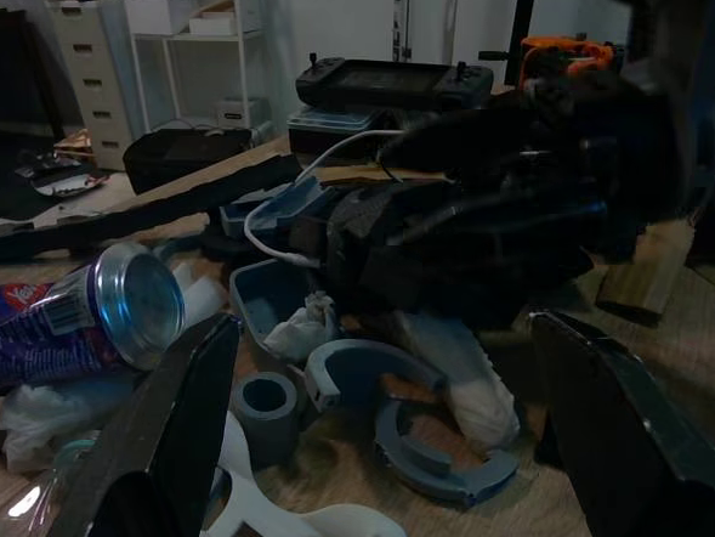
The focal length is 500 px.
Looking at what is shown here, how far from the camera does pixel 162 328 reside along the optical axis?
0.743ft

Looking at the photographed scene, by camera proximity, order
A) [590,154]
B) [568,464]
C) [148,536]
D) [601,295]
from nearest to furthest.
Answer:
[148,536] < [568,464] < [590,154] < [601,295]

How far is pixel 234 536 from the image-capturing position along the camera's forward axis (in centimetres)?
17.5

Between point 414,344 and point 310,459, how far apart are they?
0.07 m

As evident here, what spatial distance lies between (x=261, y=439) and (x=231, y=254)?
163mm

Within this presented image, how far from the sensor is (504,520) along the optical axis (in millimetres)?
193

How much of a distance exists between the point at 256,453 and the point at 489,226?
13.7cm

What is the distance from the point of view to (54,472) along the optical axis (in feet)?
0.66

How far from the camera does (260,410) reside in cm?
22.5

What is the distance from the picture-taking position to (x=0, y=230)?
0.37 meters

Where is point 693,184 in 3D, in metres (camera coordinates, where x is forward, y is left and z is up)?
(0.187, -0.127, 0.032)

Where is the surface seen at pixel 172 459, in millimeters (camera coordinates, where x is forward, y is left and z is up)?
(70, 26, -27)

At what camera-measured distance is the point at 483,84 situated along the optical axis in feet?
1.83

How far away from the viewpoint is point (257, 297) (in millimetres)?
284

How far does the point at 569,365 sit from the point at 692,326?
267mm

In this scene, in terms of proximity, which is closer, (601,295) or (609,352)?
(609,352)

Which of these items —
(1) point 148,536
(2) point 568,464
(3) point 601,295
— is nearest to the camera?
(1) point 148,536

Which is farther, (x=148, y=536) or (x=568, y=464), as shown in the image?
(x=568, y=464)

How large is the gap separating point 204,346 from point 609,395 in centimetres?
6.8

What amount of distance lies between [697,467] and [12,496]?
0.753 feet

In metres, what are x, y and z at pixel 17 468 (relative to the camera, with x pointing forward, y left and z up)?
(0.204, 0.142, -0.083)

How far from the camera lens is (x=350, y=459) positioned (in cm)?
21.7

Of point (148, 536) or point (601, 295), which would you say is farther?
point (601, 295)
